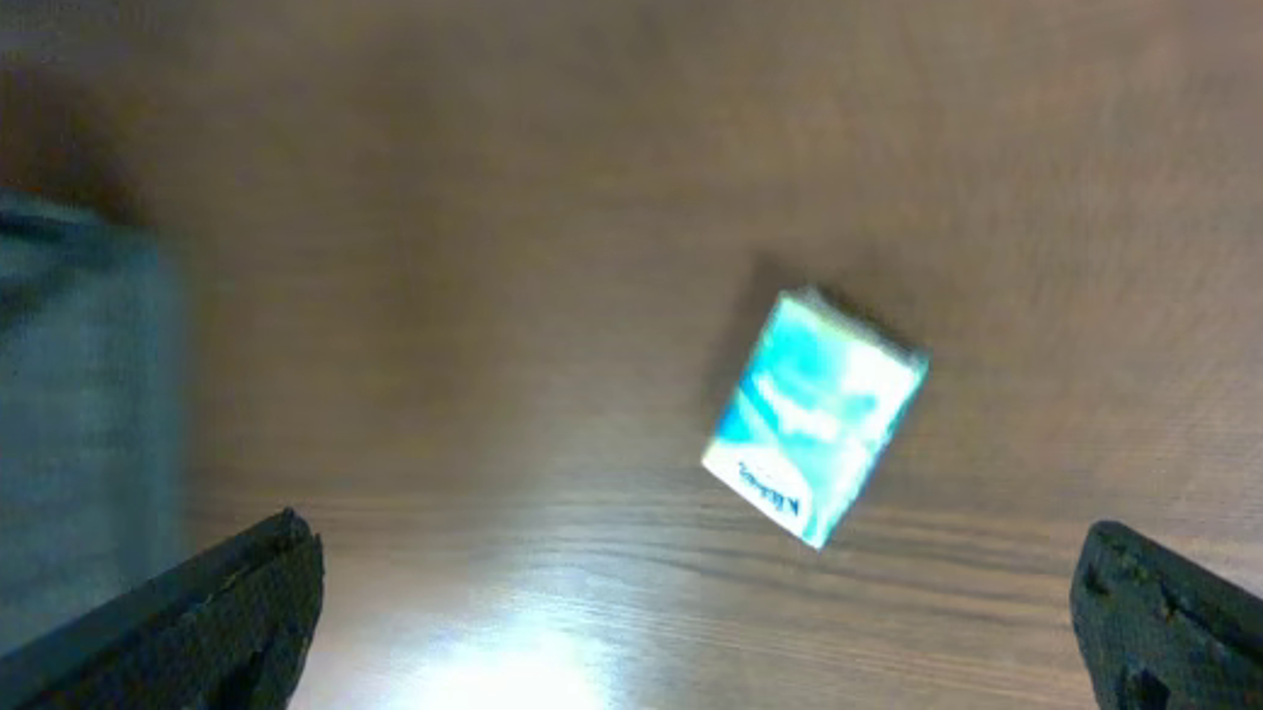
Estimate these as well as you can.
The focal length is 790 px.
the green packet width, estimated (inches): 2
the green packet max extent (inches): 3
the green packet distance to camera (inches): 10
